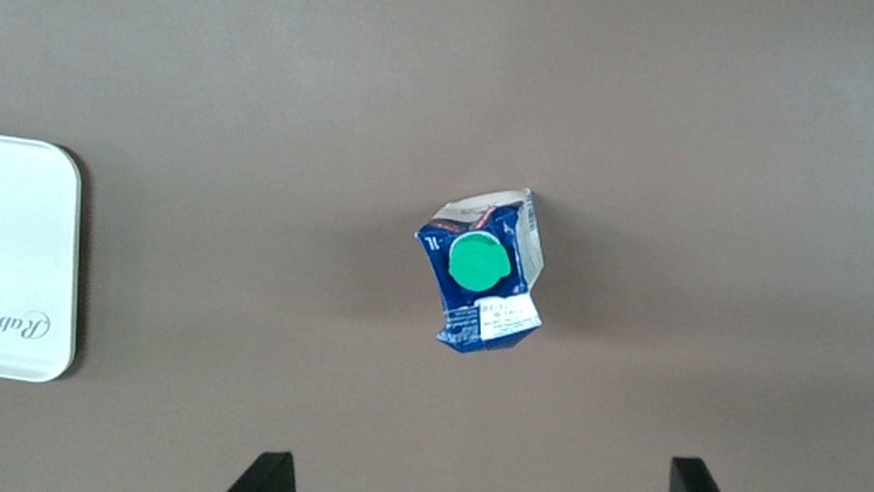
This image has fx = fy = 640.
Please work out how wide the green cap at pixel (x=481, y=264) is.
Something like 1.3 inches.
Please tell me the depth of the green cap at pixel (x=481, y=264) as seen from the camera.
It's roughly 14.4 inches from the lens.
